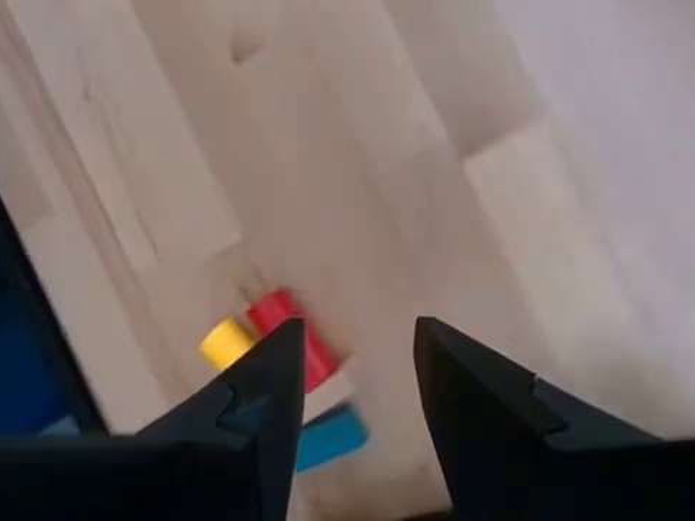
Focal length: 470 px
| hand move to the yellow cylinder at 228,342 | left 6.6 cm, down 9.4 cm and forward 15.7 cm |
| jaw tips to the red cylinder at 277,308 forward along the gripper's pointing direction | 15.6 cm |
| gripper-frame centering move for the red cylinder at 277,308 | left 3.5 cm and down 7.1 cm |
